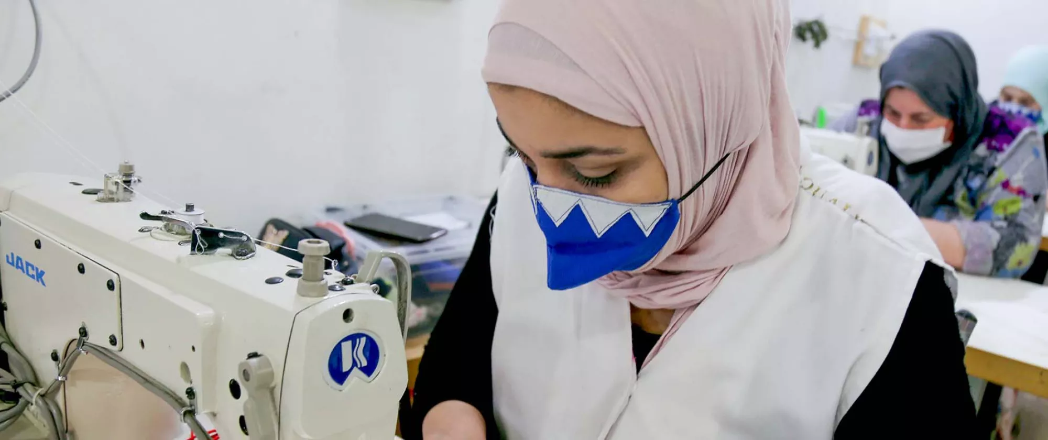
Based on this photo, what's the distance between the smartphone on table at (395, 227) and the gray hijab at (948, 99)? About 101.2 centimeters
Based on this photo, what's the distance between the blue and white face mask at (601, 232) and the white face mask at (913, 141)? About 103.8 centimeters
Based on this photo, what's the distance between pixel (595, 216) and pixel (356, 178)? About 78.6 centimeters
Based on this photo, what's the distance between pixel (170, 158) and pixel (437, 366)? About 55.6 centimeters
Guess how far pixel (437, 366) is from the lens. About 85.0 centimeters
